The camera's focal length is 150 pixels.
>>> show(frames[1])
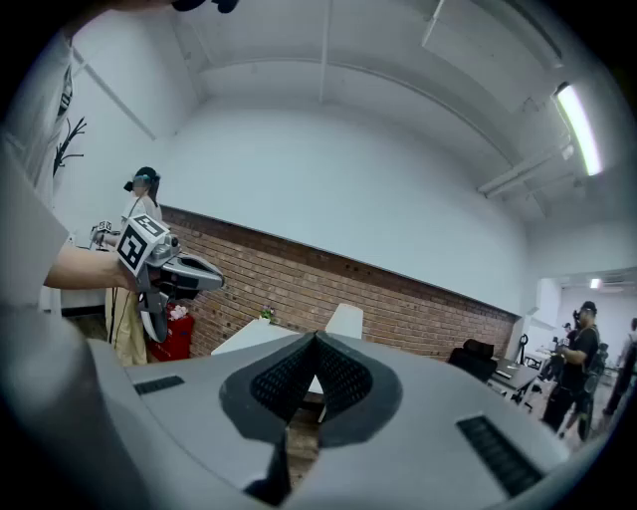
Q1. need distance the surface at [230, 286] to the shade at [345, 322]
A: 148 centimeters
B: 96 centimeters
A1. B

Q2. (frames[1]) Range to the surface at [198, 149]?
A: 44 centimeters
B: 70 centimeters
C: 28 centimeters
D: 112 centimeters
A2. D

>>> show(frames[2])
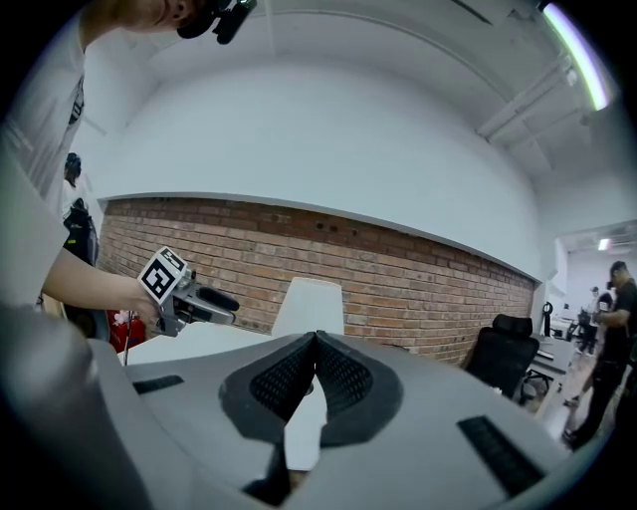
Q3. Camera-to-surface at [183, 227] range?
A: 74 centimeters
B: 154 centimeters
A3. A

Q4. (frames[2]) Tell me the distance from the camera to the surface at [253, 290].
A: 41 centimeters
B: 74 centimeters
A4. B

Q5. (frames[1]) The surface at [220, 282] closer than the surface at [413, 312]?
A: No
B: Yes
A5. B

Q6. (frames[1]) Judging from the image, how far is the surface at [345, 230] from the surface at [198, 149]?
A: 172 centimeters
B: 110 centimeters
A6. A

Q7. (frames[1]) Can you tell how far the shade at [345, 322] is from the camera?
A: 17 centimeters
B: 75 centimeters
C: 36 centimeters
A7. B

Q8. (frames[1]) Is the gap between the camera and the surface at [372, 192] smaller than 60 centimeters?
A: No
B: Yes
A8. A

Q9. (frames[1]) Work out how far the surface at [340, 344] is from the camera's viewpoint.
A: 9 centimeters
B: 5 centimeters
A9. A

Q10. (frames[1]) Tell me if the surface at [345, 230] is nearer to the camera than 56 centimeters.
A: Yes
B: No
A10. B

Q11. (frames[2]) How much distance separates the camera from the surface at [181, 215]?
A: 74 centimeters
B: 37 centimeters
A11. A

